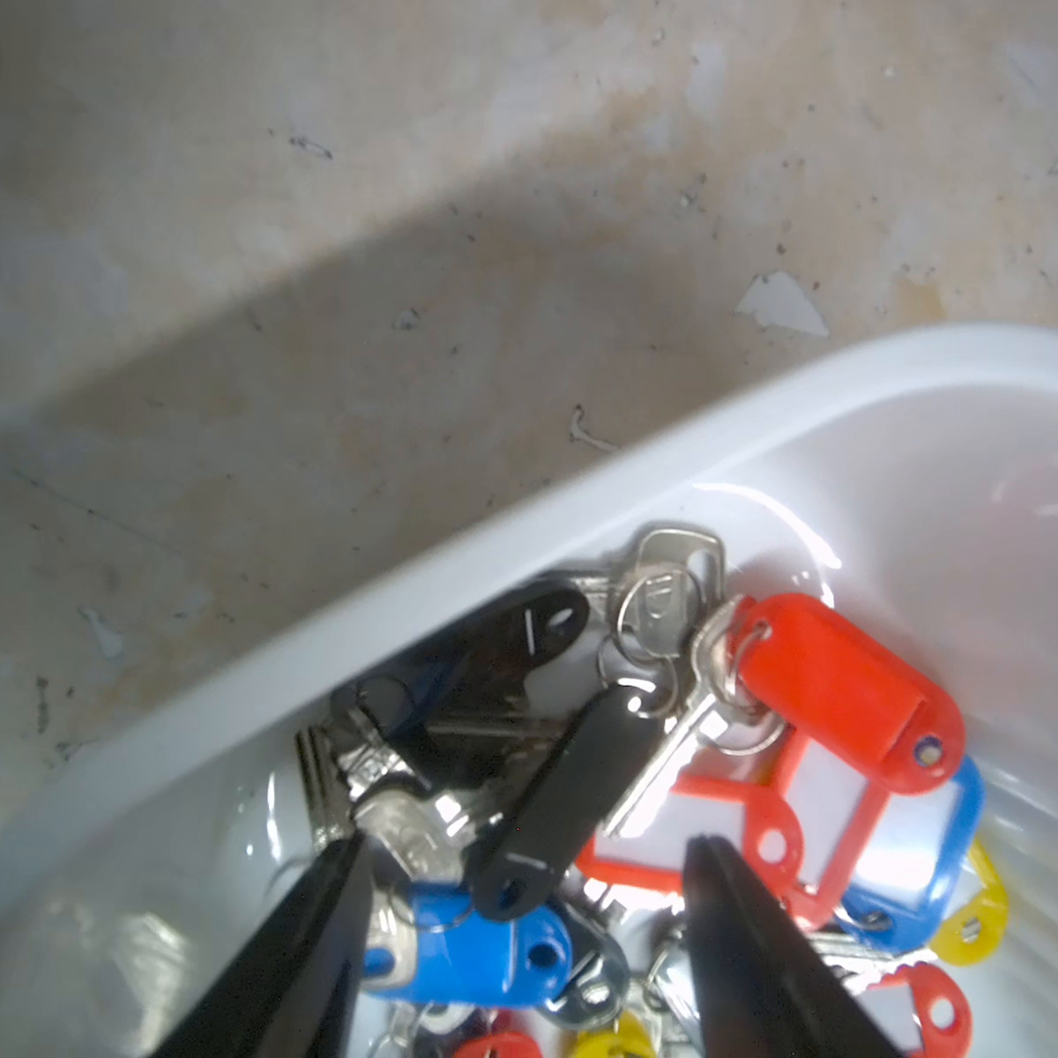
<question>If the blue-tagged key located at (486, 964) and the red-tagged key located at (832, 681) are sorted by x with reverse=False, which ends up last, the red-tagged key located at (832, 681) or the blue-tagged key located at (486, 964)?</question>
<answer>the red-tagged key</answer>
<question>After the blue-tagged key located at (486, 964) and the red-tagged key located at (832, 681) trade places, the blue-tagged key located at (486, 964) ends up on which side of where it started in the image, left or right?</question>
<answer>right</answer>
